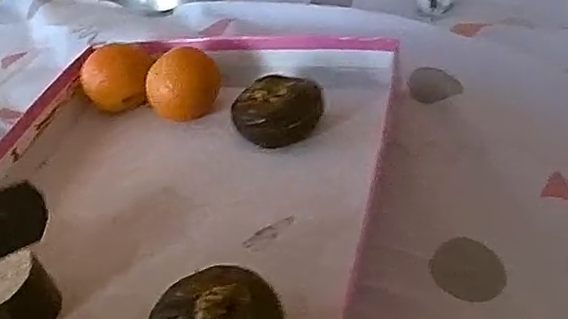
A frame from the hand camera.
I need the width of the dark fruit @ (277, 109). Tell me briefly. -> The dark fruit @ (277, 109) is approximately 4.4 cm in width.
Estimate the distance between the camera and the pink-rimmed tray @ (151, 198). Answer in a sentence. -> The picture puts the pink-rimmed tray @ (151, 198) at a depth of 27.1 cm.
